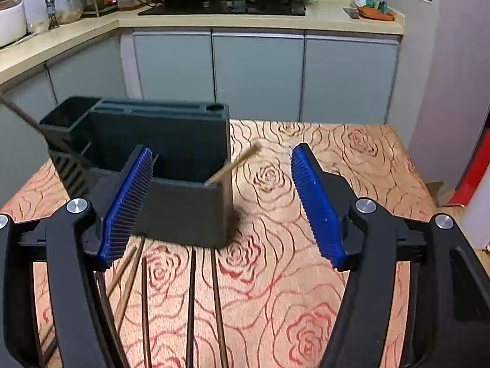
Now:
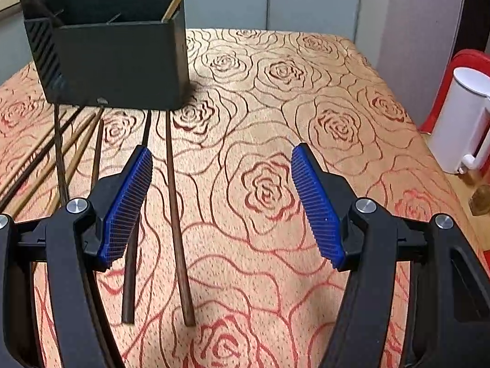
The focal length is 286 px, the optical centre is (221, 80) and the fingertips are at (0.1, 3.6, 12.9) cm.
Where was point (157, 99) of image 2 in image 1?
[200, 235]
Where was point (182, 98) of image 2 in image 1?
[227, 232]
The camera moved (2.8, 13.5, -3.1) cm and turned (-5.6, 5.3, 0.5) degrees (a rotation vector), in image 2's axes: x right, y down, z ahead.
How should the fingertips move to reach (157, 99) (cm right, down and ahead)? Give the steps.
Same point in image 1: (200, 235)
Lens distortion: too large to triangulate
Estimated depth ≈ 34.1 cm
Right of the camera ≈ -7.9 cm
Down from the camera ≈ 2.4 cm
Offset = (right, down, depth) − fingertips = (-7.9, 2.4, 34.1) − (0.1, 3.6, 12.9) = (-8.0, -1.2, 21.2) cm
Would the fingertips close on that exact spot? no
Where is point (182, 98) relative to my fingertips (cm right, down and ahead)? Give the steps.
Same point in image 1: (227, 232)
Lens distortion: too large to triangulate
Estimated depth ≈ 35.4 cm
Right of the camera = (x − centre x) × depth / focal length = (182 − 221) × 35.4 / 286 = -4.8 cm
Down from the camera = (y − centre y) × depth / focal length = (98 − 80) × 35.4 / 286 = 2.2 cm
Offset = (right, down, depth) − fingertips = (-4.8, 2.2, 35.4) − (0.1, 3.6, 12.9) = (-4.9, -1.4, 22.5) cm
Would the fingertips close on that exact spot? no
